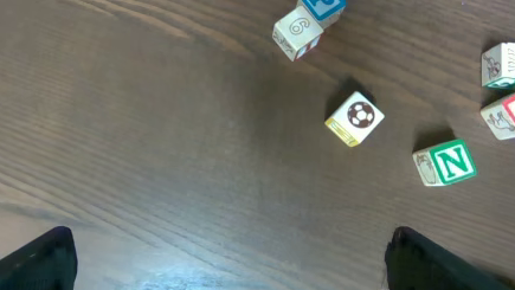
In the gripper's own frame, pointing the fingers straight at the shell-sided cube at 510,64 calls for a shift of 8.9 inches right and 1.0 inches down.
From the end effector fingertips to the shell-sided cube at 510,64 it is 12.5 inches.
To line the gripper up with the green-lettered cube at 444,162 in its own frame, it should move 6.5 inches right and 3.5 inches down.
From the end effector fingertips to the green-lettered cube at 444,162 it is 10.1 inches.
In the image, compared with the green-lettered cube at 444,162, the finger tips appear lower.
